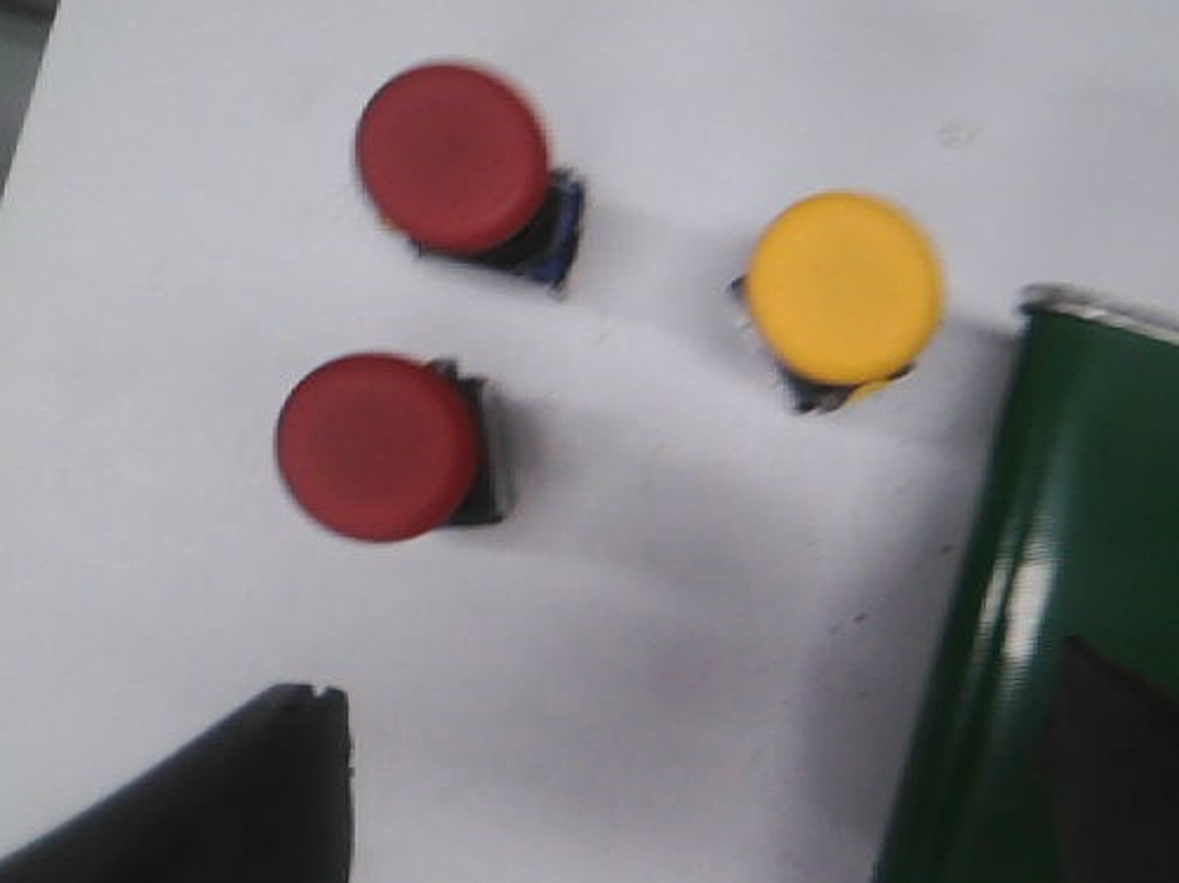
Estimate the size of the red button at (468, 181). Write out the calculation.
True size ≈ 3.8 cm
Edge pixels: (404, 74), (505, 242)
Size in the image = √((505 − 404)² + (242 − 74)²) = 196 px
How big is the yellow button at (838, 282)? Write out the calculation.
True size ≈ 3.8 cm
Edge pixels: (775, 219), (914, 357)
Size in the image = √((914 − 775)² + (357 − 219)²) = 196 px
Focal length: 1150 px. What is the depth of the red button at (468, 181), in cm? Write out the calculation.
Distance = focal length × true size ÷ size in the image = 1150 × 3.8 ÷ 196 = 22.3 cm
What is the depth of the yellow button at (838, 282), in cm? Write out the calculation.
Distance = focal length × true size ÷ size in the image = 1150 × 3.8 ÷ 196 = 22.3 cm
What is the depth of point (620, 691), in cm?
29.7
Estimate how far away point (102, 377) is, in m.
0.30
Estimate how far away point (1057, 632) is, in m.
0.23
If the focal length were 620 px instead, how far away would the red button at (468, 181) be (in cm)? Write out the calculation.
Distance = focal length × true size ÷ size in the image = 620 × 3.8 ÷ 196 = 12.0 cm
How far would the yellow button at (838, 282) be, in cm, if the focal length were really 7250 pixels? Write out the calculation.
Distance = focal length × true size ÷ size in the image = 7250 × 3.8 ÷ 196 = 140.6 cm
